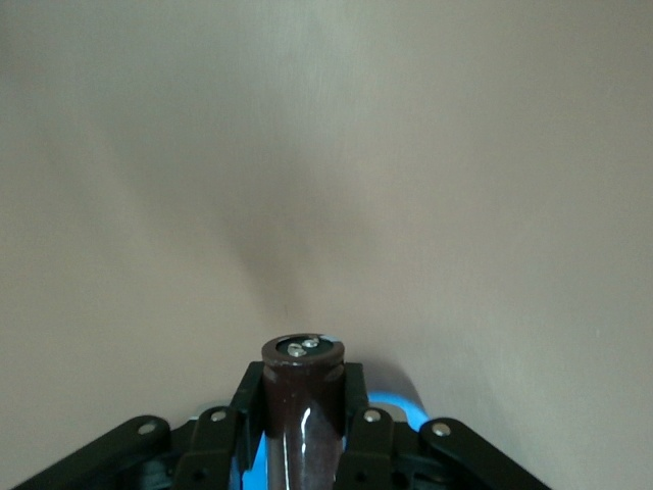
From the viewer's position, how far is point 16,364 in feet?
0.939

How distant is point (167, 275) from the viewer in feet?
0.884

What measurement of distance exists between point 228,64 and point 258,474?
0.275 m

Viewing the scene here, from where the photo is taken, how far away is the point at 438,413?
0.256 m

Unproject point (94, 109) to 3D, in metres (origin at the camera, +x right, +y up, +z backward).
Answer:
(-0.161, 0.095, -0.268)

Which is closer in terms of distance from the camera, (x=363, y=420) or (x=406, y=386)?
(x=363, y=420)

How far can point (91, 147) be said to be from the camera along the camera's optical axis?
270 millimetres

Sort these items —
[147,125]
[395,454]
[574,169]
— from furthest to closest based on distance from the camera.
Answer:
[147,125], [574,169], [395,454]

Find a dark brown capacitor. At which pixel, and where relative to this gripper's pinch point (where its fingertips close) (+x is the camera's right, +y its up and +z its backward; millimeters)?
(303, 409), offset (2, 10, 35)

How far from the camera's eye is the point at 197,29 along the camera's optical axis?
257 mm

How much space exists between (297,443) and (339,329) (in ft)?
0.427

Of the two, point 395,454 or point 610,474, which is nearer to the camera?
point 395,454

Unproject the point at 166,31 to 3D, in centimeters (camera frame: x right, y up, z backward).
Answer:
(-10.8, 14.4, -25.9)

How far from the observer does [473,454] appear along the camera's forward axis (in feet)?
0.325

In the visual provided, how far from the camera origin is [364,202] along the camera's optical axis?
252 millimetres

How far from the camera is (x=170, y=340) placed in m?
0.272

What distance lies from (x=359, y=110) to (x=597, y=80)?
14.2 centimetres

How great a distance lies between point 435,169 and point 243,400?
0.180 m
